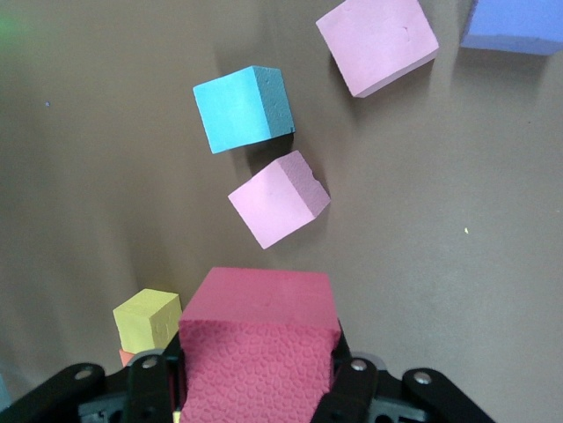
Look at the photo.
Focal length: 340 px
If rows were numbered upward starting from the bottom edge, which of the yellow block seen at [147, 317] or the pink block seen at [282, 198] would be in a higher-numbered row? the pink block
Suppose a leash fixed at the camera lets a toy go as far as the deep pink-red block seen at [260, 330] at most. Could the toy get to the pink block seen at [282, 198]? no
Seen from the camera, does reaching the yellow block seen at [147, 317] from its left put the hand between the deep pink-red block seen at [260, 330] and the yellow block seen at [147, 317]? no
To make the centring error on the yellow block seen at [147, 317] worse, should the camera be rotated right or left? right
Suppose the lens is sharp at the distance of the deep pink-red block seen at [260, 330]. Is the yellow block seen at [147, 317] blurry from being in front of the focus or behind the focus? behind the focus
